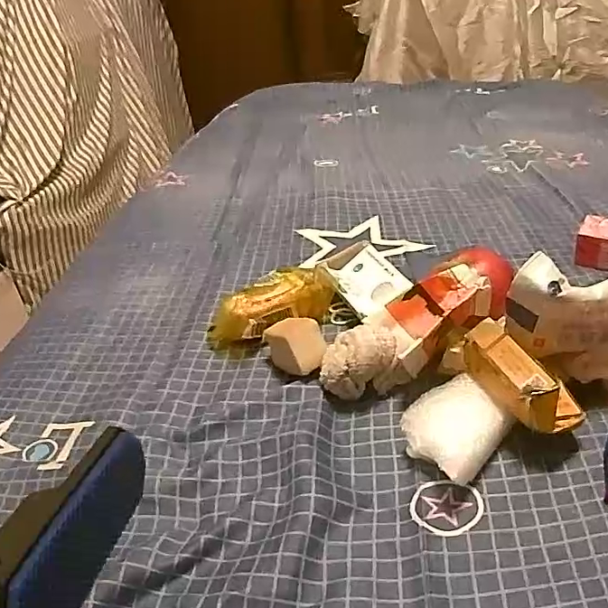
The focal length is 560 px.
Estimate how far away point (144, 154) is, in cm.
152.0
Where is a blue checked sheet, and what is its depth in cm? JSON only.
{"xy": [282, 586], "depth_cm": 23.1}
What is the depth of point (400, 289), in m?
0.421
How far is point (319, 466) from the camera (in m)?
0.301
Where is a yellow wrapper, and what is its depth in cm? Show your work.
Pixel: (268, 302)
Opposite edges: (206, 335), (333, 280)
Apparent size = sqrt((333 - 206)**2 + (335 - 280)**2) = 138 px
Real size ~ 10.8 cm
Distance from the camera = focal length * real size / apparent size = 560 * 10.8 / 138 = 43.8 cm
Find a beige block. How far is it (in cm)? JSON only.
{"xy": [297, 347], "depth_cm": 36.0}
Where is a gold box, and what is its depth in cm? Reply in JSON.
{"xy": [521, 388], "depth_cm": 29.0}
